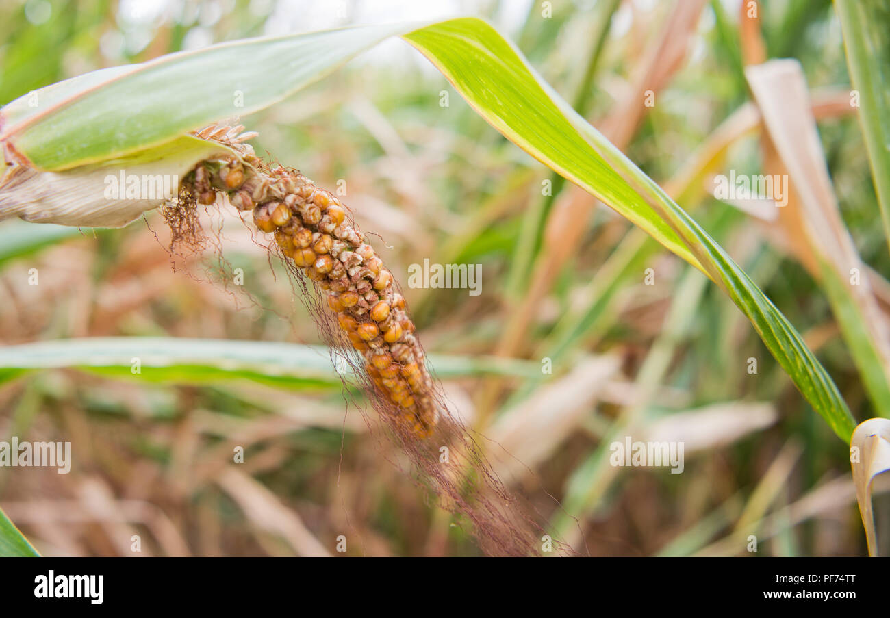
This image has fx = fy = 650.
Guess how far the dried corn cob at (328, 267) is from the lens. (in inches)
9 in, roughly.
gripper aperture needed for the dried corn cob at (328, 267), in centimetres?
Somewhere near 2 cm.
